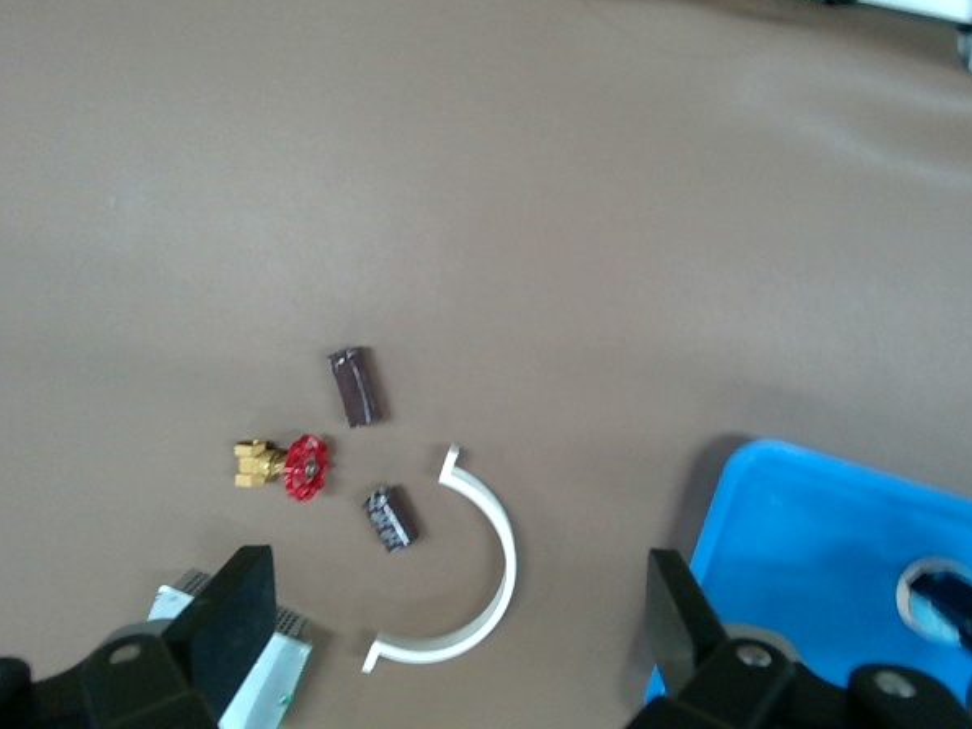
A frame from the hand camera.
Along the camera's viewing axis, the red valve at (307, 455) is 49.7 cm out.
Centering the tool tip on the red valve at (307, 455) calls for a sideways translation of 14.1 cm left.
